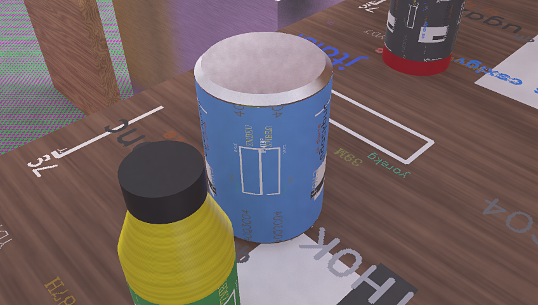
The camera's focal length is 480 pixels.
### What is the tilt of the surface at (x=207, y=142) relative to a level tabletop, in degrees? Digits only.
89

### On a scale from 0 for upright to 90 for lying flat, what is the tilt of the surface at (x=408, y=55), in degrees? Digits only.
0

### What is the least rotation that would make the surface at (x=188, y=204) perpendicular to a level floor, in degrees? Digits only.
0

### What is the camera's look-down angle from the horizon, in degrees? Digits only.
40

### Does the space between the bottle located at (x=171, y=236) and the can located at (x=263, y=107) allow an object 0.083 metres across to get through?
no

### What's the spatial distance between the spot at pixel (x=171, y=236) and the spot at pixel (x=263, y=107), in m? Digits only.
0.085

